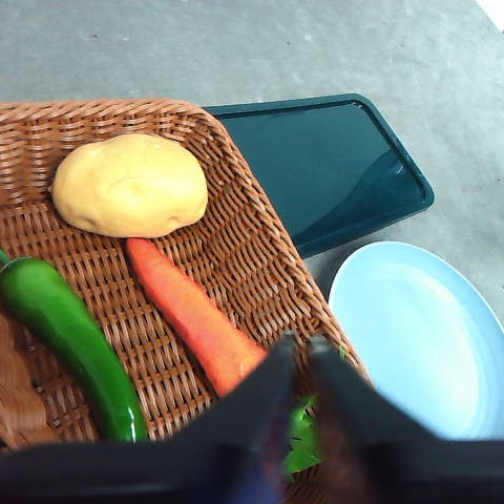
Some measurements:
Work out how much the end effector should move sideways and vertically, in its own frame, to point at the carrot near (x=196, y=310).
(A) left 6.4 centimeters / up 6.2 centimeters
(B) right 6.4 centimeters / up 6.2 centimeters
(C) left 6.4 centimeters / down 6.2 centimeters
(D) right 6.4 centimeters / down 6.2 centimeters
C

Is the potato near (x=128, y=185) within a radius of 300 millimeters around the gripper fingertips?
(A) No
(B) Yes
B

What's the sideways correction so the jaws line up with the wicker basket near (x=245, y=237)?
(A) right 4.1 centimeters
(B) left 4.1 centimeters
B

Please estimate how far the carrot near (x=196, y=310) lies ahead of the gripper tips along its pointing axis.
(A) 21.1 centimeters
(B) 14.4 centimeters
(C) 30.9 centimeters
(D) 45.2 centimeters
B

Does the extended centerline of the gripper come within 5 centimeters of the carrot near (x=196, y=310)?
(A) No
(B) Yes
A

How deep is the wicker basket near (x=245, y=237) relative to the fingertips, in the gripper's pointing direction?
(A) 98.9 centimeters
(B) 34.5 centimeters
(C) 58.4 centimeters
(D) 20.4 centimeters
D

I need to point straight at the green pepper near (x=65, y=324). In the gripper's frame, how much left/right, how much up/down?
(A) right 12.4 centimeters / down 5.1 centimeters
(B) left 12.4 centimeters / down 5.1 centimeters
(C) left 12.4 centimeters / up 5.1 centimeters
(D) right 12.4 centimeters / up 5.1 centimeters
B

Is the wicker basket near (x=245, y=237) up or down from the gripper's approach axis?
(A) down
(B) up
A

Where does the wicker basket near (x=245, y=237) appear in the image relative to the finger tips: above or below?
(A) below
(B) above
B

